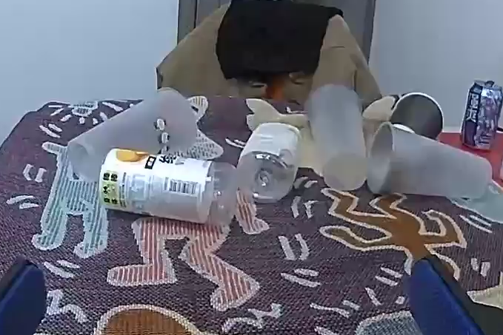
the labelled bottle at x=165, y=185 end-to-end length (cm)	13.3
range to the frosted cup at x=408, y=163 (cm)	49.5
the labelled bottle at x=165, y=185 physical width (cm)	6.0
range to the labelled bottle at x=165, y=185 (cm)	42.2
